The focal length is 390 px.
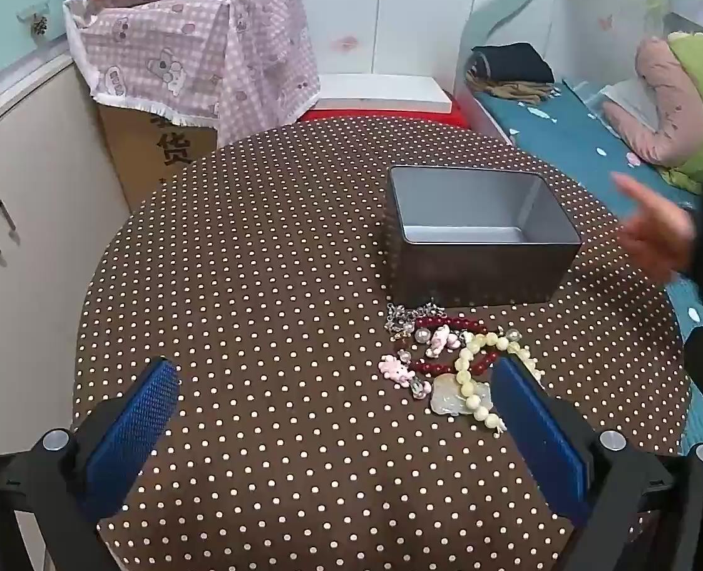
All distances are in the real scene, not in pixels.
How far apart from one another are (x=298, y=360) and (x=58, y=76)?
37.21 inches

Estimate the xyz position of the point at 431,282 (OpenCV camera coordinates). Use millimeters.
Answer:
(58, -2, 277)

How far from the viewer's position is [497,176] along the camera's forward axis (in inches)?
12.48

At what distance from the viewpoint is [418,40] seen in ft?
4.587

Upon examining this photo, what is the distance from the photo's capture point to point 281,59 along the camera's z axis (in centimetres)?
99.7

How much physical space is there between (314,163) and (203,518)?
14.68 inches

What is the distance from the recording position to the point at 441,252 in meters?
0.254

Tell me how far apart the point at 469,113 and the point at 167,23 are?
1.202m

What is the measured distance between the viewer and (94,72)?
2.331ft

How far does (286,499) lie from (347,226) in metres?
0.243

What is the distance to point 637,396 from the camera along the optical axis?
0.793ft

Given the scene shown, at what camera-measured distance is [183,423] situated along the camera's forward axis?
22.7 centimetres

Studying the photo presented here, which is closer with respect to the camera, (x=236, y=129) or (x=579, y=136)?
(x=236, y=129)

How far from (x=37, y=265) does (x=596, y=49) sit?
2.300 metres

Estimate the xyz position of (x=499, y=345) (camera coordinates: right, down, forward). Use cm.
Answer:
(10.7, 4.5, 26.5)

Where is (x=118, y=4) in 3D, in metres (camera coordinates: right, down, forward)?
(-0.639, -0.754, 0.701)

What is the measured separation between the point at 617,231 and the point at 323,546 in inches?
16.91

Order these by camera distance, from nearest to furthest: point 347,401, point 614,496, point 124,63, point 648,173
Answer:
point 614,496, point 347,401, point 124,63, point 648,173

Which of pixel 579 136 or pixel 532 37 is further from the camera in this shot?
pixel 532 37

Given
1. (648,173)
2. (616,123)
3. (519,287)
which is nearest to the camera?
(519,287)

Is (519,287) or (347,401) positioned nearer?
(347,401)

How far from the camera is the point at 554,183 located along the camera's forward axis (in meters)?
0.429

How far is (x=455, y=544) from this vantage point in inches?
7.31
